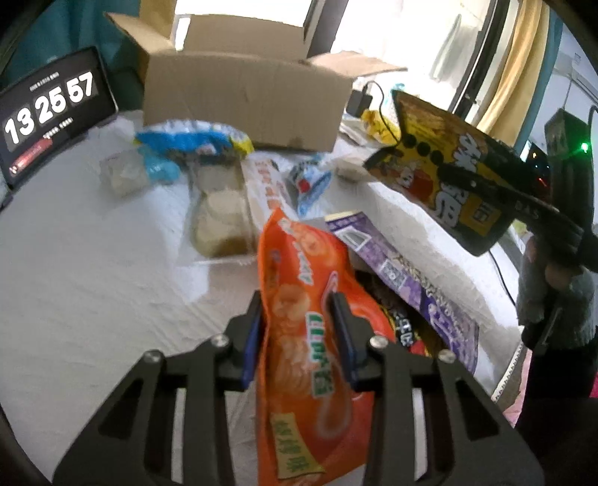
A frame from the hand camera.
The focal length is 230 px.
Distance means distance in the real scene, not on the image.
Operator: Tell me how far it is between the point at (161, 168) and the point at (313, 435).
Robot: Approx. 233 mm.
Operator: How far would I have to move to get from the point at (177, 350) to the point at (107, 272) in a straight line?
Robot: Approx. 83 mm.
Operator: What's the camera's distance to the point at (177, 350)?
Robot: Approx. 115 mm.
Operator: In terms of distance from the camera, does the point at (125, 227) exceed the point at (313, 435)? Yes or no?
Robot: Yes.
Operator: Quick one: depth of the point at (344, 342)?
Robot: Approx. 80 mm.
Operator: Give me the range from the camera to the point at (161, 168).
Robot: Approx. 183 mm.
